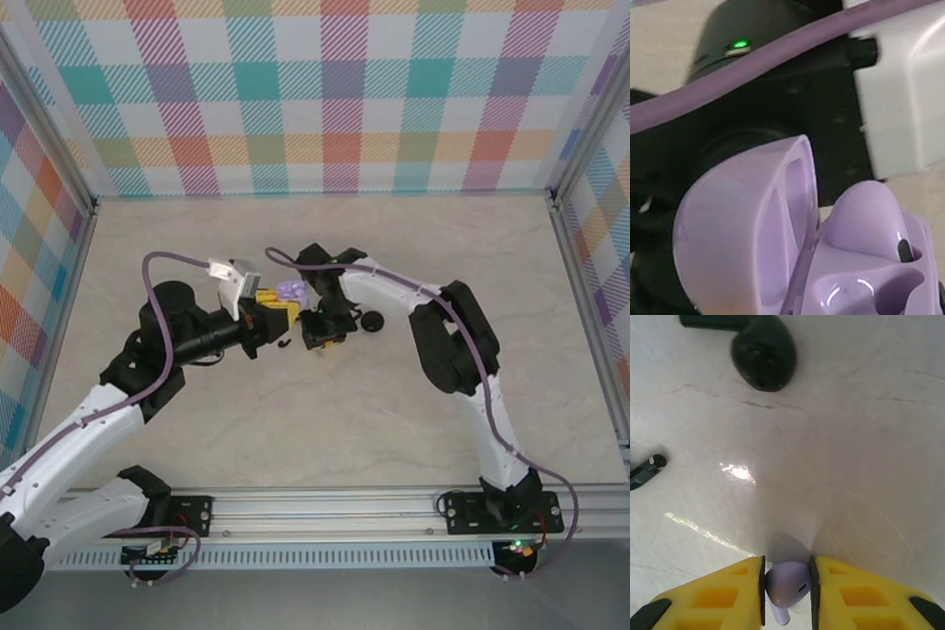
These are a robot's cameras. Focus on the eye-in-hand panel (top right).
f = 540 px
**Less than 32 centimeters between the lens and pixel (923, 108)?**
yes

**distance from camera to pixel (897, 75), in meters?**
0.158 meters

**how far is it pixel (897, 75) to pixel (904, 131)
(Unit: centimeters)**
2.1 centimeters

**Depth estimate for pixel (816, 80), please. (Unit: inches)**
6.3 inches

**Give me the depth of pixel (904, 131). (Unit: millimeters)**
170 millimeters

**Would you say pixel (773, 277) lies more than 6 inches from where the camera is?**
no

